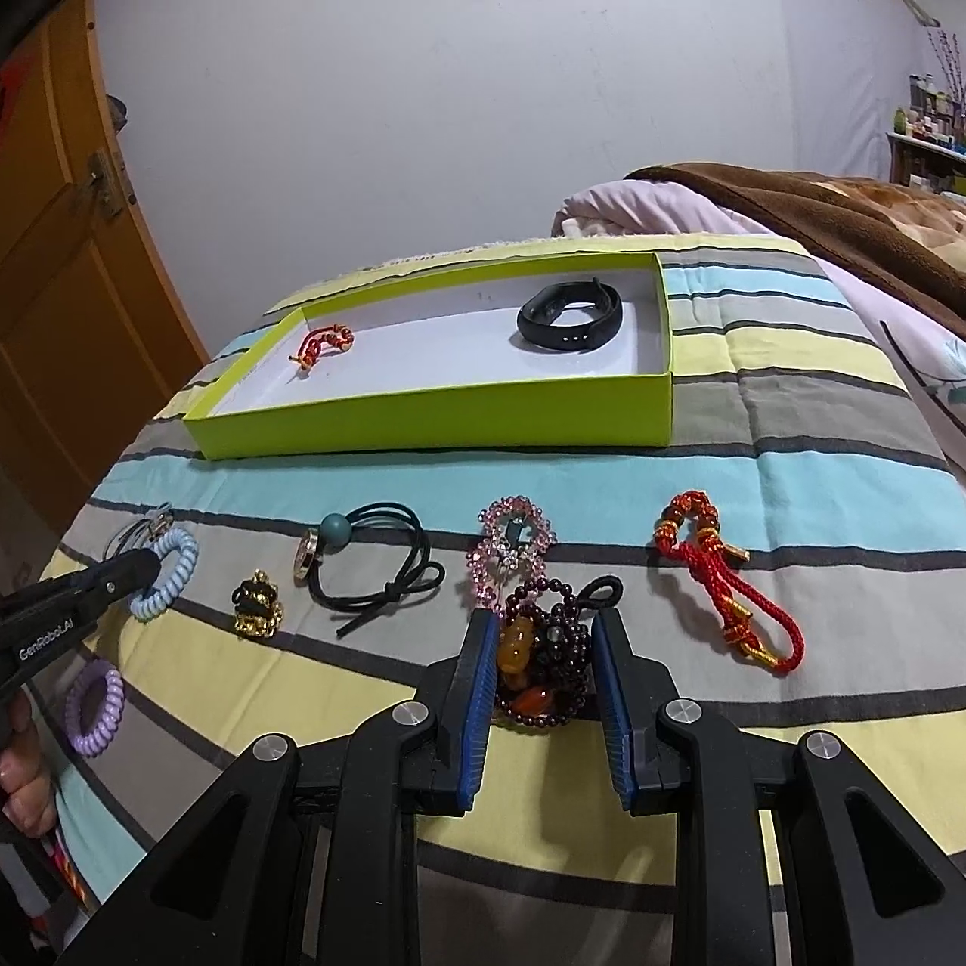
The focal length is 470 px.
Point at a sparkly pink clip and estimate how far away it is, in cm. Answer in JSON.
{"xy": [496, 558], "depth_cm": 15.1}
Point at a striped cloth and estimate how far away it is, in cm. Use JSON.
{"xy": [810, 448], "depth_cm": 16.2}
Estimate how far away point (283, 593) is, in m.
0.163
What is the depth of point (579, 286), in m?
0.263
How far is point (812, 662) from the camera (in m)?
0.111
